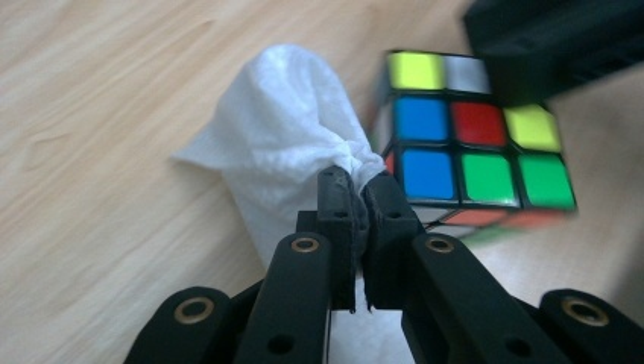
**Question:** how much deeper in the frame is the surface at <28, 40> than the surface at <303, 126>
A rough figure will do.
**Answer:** 3 inches

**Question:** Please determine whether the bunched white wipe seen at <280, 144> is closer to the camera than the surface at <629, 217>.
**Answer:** Yes

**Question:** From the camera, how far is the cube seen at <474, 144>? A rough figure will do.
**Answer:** 4 inches

